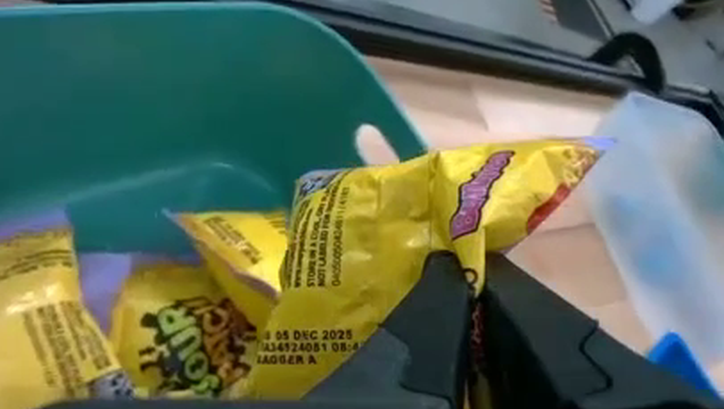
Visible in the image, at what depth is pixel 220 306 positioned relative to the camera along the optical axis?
0.671ft

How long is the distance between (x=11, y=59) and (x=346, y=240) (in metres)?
0.117

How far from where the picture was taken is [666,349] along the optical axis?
0.270 meters

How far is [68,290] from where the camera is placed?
173 millimetres

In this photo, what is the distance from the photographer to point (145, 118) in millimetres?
216

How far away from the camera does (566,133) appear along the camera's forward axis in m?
0.447

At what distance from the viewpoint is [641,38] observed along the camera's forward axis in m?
0.553

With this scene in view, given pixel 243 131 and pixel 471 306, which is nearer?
pixel 471 306

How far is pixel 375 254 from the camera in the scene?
11.0 cm

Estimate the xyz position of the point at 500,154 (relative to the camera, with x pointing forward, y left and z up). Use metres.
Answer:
(0.111, -0.027, 0.010)

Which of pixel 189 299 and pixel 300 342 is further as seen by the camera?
pixel 189 299

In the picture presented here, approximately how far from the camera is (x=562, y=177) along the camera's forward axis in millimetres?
109

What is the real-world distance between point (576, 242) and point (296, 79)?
0.778 ft

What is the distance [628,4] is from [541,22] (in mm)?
1225

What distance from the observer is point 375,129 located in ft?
0.777

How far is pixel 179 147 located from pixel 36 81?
6.9 cm

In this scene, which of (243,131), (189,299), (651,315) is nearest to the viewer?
(189,299)

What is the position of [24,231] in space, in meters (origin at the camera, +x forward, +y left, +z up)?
(0.185, 0.101, -0.008)

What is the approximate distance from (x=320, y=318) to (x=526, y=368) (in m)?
0.050

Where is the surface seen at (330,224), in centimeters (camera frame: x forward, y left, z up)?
(11.5, 0.6, -0.4)

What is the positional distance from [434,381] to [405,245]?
0.048 meters

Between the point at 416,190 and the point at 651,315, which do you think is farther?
the point at 651,315

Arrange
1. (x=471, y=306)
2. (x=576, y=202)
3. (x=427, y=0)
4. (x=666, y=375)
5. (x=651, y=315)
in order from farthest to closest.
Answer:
(x=427, y=0)
(x=576, y=202)
(x=651, y=315)
(x=471, y=306)
(x=666, y=375)
